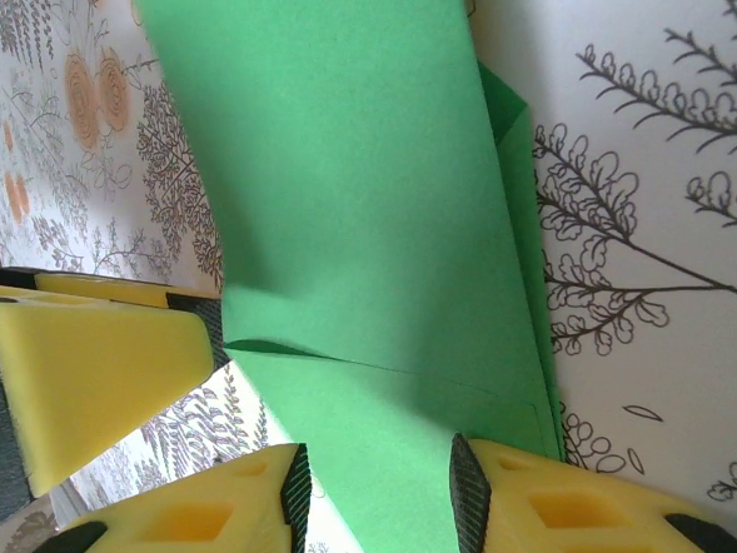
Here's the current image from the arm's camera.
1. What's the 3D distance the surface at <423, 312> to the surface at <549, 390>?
~27 mm.
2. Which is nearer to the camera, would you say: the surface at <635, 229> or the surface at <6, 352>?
The surface at <635, 229>.
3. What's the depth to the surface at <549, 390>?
~78 mm.
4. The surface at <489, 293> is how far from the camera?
~83 mm.
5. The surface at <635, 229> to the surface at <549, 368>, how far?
~26 mm.
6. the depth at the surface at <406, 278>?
~94 mm.
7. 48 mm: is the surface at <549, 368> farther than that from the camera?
Yes.
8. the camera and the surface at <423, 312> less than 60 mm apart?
No.
